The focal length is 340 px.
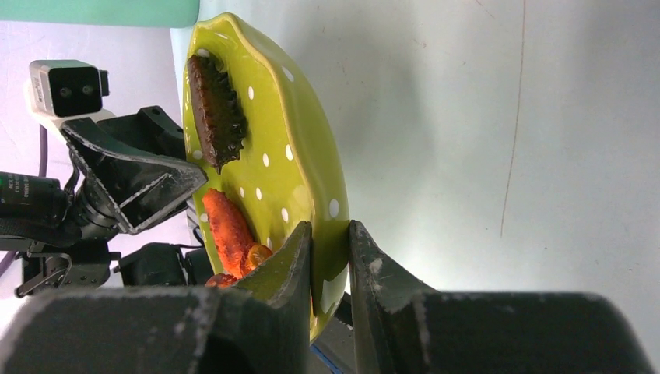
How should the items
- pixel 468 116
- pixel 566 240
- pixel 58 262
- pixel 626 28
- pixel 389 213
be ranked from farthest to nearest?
pixel 58 262
pixel 389 213
pixel 468 116
pixel 566 240
pixel 626 28

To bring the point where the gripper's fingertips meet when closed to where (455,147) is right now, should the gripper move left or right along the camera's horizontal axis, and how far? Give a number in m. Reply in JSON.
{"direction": "right", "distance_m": 0.067}

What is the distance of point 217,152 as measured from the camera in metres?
0.18

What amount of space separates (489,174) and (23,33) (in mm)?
800

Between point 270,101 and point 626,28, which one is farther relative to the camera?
point 270,101

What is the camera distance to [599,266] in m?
0.14

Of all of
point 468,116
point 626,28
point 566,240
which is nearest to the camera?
point 626,28

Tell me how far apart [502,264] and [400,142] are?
0.09m

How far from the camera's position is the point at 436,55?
18.1 centimetres

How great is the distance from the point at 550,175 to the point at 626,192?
26 millimetres

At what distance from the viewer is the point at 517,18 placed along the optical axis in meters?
0.14

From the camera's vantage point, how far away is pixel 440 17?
0.574 ft

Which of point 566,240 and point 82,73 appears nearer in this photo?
point 566,240

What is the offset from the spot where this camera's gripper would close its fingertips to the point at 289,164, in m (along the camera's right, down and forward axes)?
(-0.020, -0.028, 0.009)

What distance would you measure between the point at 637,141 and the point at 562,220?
0.04 m

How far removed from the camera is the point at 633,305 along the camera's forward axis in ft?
0.42

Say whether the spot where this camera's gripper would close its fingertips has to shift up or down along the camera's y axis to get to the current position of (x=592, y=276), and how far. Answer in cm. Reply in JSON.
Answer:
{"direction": "down", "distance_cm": 2.0}

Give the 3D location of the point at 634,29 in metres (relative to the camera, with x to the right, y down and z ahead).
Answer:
(0.105, -0.055, 0.115)

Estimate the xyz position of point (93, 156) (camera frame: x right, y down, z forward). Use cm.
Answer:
(-18.5, -2.5, 25.5)

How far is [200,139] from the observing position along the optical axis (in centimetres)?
19.5

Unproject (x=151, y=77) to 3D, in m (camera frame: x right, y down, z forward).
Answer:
(-0.390, -0.238, 0.713)

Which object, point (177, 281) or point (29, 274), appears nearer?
point (29, 274)

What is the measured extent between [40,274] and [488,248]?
41.6cm

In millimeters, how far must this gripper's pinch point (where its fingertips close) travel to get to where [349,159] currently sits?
118

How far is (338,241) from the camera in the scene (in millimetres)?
126

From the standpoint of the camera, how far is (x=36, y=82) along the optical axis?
27.4 cm

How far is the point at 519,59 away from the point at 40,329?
175mm
